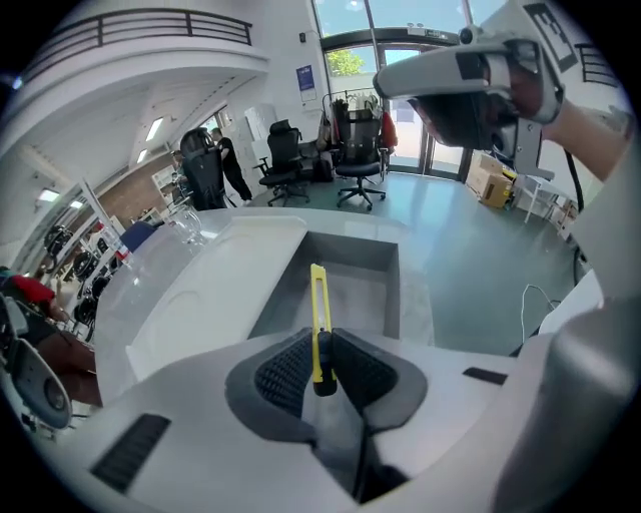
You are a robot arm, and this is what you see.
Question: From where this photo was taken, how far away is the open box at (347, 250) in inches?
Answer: Depth: 8.3 in.

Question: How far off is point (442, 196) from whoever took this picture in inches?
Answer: I'd say 72.7 in.

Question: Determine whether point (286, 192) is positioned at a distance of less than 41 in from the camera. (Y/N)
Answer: N.

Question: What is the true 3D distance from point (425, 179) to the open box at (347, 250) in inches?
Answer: That's roughly 127.3 in.

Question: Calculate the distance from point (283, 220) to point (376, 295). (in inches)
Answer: Estimated: 6.3 in.

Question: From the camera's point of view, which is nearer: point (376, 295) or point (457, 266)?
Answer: It looks like point (376, 295) is nearer.

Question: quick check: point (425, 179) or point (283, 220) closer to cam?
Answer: Point (283, 220), it seems.

